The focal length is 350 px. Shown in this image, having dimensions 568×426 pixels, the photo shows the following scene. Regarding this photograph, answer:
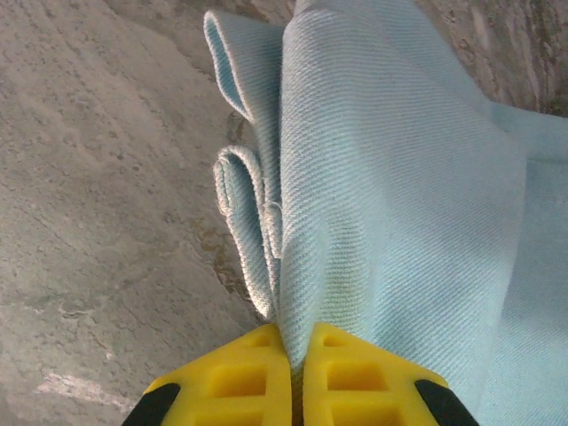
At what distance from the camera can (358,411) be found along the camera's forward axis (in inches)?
2.28

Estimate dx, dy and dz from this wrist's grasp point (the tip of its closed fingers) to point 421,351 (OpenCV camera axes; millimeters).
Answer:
(45, 13, 28)

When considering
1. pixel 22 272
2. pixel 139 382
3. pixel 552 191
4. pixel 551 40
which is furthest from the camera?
pixel 551 40

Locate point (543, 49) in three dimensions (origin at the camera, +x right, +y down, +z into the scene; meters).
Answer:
(0.228, -0.147, 0.307)

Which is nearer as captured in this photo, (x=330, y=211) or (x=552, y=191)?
(x=330, y=211)

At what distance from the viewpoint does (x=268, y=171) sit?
0.093 meters

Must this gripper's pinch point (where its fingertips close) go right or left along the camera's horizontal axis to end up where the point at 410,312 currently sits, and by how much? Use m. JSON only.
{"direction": "right", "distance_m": 0.043}

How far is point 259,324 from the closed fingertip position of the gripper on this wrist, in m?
0.104

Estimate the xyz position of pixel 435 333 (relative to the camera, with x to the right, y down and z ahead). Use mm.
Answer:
(53, 43, 125)

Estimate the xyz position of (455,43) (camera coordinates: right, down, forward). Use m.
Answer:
(0.124, -0.126, 0.254)

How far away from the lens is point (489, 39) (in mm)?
272

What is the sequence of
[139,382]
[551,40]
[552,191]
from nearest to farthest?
1. [139,382]
2. [552,191]
3. [551,40]

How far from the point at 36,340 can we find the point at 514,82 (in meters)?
0.368

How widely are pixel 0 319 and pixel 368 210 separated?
15.1cm

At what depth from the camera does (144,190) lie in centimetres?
16.2

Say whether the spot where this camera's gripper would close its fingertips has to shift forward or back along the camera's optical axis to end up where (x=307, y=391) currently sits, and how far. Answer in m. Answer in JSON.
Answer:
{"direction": "back", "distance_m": 0.033}

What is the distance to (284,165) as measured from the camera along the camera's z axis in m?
0.090

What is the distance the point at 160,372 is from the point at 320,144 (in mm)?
142

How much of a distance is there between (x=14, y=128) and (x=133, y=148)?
0.044m

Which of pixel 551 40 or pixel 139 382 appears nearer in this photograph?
pixel 139 382

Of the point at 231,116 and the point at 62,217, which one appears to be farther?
the point at 231,116

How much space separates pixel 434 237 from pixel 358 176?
5.9 centimetres

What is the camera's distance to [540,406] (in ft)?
0.604

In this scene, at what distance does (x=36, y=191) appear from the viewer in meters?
0.143

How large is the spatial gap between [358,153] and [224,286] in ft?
0.364

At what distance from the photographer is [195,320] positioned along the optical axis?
6.91 inches

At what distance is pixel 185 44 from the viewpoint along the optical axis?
0.167 metres
